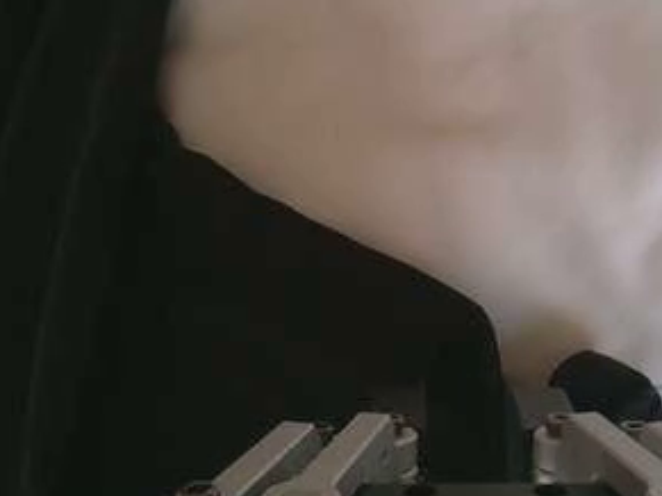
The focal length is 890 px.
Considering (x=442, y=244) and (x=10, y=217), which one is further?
(x=10, y=217)

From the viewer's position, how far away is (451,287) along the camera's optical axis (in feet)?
0.76

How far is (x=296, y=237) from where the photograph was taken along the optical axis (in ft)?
0.86

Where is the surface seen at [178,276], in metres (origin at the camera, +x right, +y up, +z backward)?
(-0.046, -0.009, -0.284)

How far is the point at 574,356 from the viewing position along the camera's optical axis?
21.8 cm

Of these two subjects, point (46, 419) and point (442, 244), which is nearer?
point (442, 244)

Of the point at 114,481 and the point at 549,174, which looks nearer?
the point at 549,174

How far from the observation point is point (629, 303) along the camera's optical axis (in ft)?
0.70

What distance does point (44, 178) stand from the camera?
1.043ft

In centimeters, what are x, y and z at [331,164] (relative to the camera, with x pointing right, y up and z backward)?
(0.1, 2.4, -25.8)

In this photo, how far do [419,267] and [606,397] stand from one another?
0.198 feet

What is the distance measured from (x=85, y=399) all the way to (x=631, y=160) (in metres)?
0.18

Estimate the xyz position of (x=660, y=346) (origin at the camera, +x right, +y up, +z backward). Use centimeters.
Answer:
(8.0, -2.4, -21.2)

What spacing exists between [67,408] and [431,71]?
14.9cm

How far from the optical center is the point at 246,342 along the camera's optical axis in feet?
0.87

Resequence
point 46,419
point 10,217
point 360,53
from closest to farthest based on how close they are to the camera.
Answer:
point 360,53 < point 46,419 < point 10,217

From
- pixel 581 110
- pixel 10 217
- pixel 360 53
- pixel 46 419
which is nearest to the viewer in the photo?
pixel 581 110

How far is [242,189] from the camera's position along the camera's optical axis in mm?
275

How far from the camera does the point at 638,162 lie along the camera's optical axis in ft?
0.70

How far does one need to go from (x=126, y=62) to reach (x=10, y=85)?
64 mm

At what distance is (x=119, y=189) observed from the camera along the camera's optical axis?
0.958ft

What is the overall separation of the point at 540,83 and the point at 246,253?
10.1cm

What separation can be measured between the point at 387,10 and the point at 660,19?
7.8 cm
